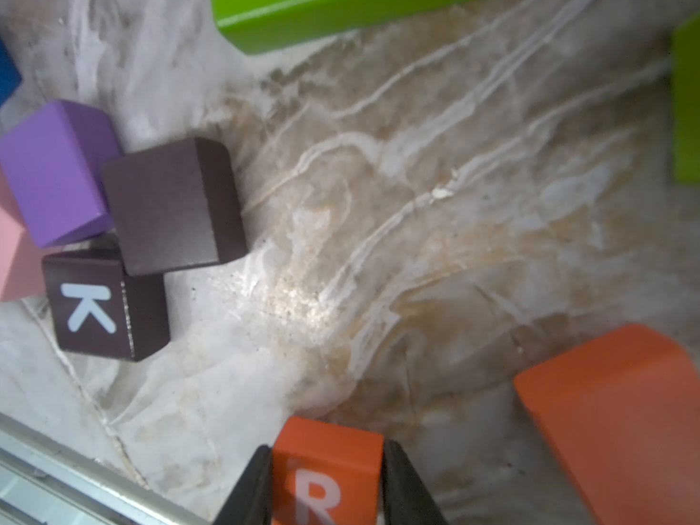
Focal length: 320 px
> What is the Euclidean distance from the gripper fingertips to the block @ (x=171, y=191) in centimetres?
8.2 cm
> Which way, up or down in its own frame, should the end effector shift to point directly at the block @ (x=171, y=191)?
up
